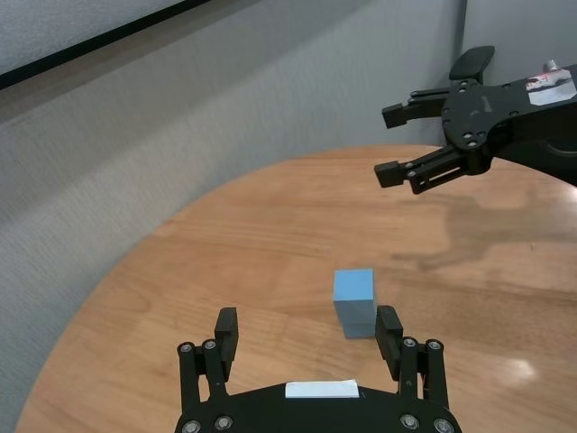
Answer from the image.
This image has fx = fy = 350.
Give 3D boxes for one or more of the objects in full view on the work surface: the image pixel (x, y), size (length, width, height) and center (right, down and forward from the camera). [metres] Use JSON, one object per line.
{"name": "blue block", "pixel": [354, 302], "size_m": [0.029, 0.029, 0.060], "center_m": [0.057, 0.076, 0.286]}
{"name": "blue block", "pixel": [350, 330], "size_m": [0.026, 0.003, 0.018], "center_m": [0.060, 0.097, 0.294]}

